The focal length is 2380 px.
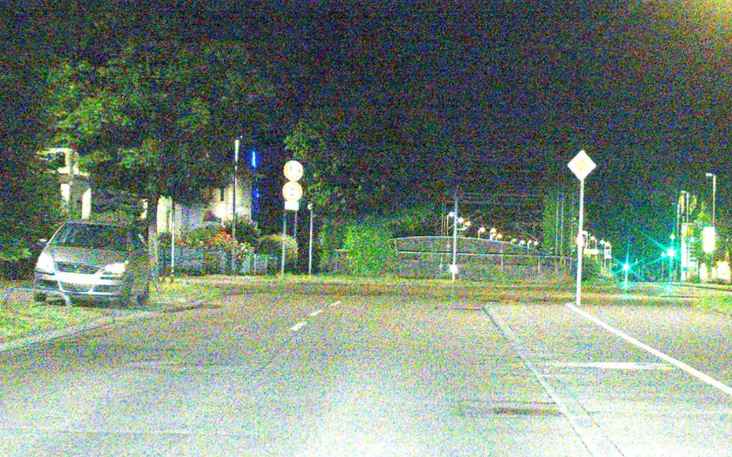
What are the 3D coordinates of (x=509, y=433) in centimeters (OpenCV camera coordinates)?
(105, 150, 1746)

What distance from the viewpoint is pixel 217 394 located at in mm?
20108

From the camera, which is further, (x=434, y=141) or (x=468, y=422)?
(x=434, y=141)

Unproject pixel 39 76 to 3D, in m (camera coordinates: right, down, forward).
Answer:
(-4.11, -1.91, 30.13)

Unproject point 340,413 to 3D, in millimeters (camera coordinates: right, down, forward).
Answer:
(-198, 1459, 18887)

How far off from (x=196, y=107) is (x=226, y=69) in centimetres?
143

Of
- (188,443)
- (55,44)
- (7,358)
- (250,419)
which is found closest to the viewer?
(188,443)

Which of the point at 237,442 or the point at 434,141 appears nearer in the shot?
the point at 237,442

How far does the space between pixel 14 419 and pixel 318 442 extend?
99.1 inches

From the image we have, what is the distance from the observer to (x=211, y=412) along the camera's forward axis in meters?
18.5

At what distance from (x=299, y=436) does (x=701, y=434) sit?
2.96m

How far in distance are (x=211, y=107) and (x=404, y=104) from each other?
28.5 meters

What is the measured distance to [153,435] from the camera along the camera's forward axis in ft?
54.4

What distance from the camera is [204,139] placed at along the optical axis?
159 feet

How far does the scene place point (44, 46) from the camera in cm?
2933

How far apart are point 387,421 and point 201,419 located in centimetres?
144

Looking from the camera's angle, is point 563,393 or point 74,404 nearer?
point 74,404

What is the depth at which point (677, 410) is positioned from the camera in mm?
19666

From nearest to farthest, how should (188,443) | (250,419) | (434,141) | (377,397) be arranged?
(188,443)
(250,419)
(377,397)
(434,141)

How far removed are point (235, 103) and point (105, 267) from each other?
9.38 m

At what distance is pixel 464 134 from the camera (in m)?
77.6

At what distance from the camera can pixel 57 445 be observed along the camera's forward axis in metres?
15.7

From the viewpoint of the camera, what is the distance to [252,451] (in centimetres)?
1571
